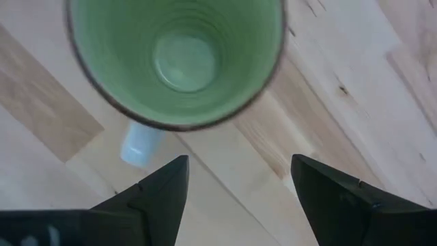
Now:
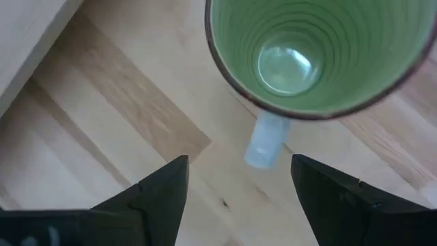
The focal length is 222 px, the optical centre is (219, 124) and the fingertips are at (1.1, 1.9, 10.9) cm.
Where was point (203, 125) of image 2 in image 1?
[95, 111]
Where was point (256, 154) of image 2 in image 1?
[130, 151]
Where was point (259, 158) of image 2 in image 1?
[134, 156]
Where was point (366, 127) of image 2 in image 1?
[249, 125]
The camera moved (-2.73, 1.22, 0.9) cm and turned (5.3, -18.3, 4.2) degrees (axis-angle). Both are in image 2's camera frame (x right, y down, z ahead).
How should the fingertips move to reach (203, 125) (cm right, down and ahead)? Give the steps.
In image 1: (95, 111)
Lens distortion: small
With the camera's turn undone = (95, 111) rotated by (-5.3, 18.3, -4.2) degrees = (176, 138)
Disparity in x = 176 − 203 = -27 px
Pixels from centre = 176 − 219 = -43 px
Depth = (focal length × move right − pixels from centre × move ahead) ÷ disparity = (222 × (-2.73) − (-43) × 0.9) ÷ (-27) = (-606.06 − (-38.7)) ÷ (-27) = -567.36 ÷ (-27) = 21.0 cm
Right of the camera = (x − centre x) × depth ÷ focal length = (203 − 219) × 21.0 ÷ 222 = -1.5 cm
Down from the camera = (y − centre y) × depth ÷ focal length = (125 − 124) × 21.0 ÷ 222 = 0.1 cm
Offset = (right, down, depth) − fingertips = (-1.5, 0.1, 21.0) − (1.1, 1.9, 10.9) = (-2.6, -1.8, 10.1) cm
Between the fingers? no
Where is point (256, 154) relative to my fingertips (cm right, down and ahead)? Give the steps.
In image 1: (130, 151)
Lens distortion: small
With the camera's turn undone = (130, 151) rotated by (-5.3, 18.3, -4.2) degrees = (207, 173)
Disparity in x = 207 − 256 = -49 px
Pixels from centre = 207 − 219 = -12 px
Depth = (focal length × move right − pixels from centre × move ahead) ÷ disparity = (222 × (-2.73) − (-12) × 0.9) ÷ (-49) = (-606.06 − (-10.8)) ÷ (-49) = -595.26 ÷ (-49) = 12.1 cm
Right of the camera = (x − centre x) × depth ÷ focal length = (256 − 219) × 12.1 ÷ 222 = 2.0 cm
Down from the camera = (y − centre y) × depth ÷ focal length = (154 − 124) × 12.1 ÷ 222 = 1.6 cm
Offset = (right, down, depth) − fingertips = (2.0, 1.6, 12.1) − (1.1, 1.9, 10.9) = (0.9, -0.3, 1.2) cm
Between the fingers? maybe
